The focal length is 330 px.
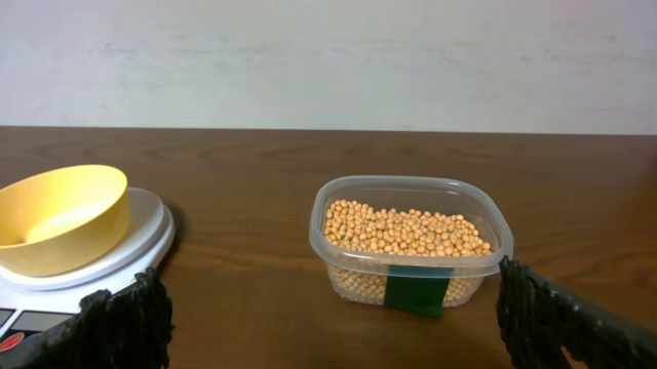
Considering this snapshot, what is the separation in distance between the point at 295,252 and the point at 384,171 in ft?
0.66

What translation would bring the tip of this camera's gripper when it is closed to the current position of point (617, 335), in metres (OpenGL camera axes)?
(0.051, 0.008, 0.037)

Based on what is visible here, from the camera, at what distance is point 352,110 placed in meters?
0.59

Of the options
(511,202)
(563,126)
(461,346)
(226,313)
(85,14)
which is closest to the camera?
(461,346)

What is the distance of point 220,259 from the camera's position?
1.117ft

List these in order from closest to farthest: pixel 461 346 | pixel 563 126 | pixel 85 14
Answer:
pixel 461 346 → pixel 85 14 → pixel 563 126

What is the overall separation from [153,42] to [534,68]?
630 mm

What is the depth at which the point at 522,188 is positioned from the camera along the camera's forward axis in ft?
1.46

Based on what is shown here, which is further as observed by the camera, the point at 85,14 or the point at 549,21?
the point at 85,14

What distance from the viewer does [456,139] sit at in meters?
0.57

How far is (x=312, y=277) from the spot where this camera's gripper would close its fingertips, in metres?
0.23

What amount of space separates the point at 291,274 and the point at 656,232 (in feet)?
1.32

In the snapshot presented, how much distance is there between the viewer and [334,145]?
1.849 ft

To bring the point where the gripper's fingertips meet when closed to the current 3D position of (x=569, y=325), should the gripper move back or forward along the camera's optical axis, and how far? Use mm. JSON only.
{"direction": "back", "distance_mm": 26}

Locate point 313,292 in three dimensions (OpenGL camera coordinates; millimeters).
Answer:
(-11, -100, -302)

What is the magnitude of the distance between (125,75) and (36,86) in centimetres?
17.7

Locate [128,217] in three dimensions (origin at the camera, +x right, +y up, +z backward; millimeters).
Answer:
(-185, -33, -312)

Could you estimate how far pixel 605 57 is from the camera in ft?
1.72

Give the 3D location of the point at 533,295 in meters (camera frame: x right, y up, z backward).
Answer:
(0.050, -0.027, -0.079)

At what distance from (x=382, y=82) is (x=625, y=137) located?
439 mm

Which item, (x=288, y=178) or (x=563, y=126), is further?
(x=563, y=126)

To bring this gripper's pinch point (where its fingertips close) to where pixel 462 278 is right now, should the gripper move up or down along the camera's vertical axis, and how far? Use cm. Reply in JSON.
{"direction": "down", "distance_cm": 3.3}

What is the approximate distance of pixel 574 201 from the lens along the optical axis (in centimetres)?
41.8

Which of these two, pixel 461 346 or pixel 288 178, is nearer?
pixel 461 346

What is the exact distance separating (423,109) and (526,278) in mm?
539

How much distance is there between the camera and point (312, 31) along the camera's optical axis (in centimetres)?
53.0

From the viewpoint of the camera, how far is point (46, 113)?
629mm
